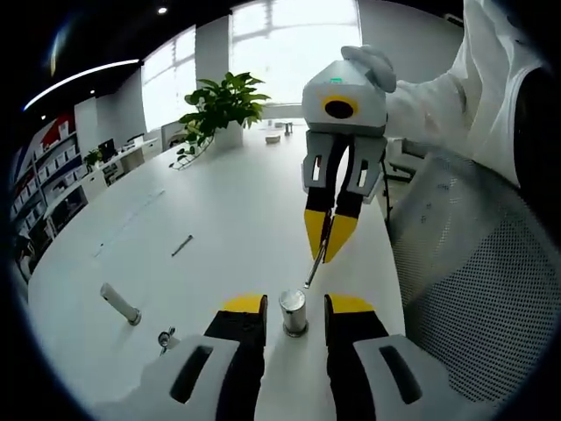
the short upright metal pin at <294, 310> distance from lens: 12.5 centimetres
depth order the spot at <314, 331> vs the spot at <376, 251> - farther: The spot at <376, 251>
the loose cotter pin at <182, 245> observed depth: 27.1 centimetres
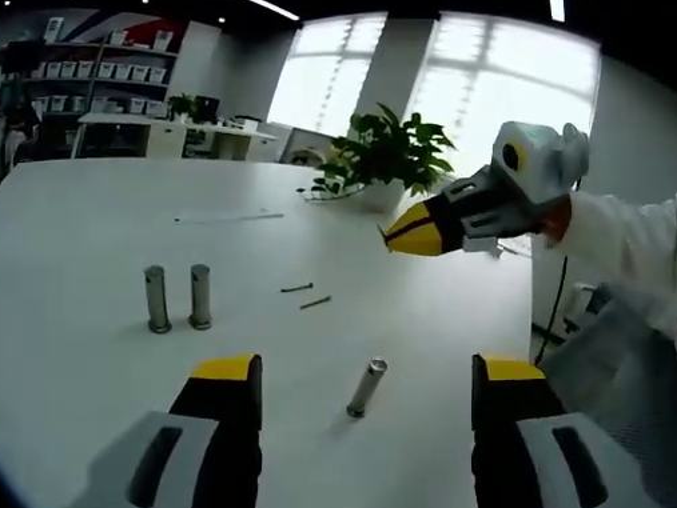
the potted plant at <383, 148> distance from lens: 86.8 centimetres
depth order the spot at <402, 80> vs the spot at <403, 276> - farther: The spot at <402, 80>
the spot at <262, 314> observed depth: 31.9 centimetres
